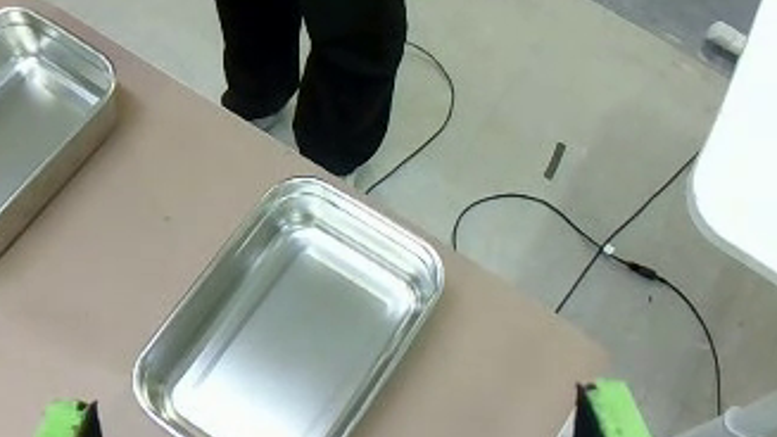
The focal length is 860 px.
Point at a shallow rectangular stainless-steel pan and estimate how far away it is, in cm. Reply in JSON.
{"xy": [295, 326], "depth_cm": 56.2}
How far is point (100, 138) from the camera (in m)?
0.62
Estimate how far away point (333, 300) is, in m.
0.57
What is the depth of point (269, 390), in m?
0.54
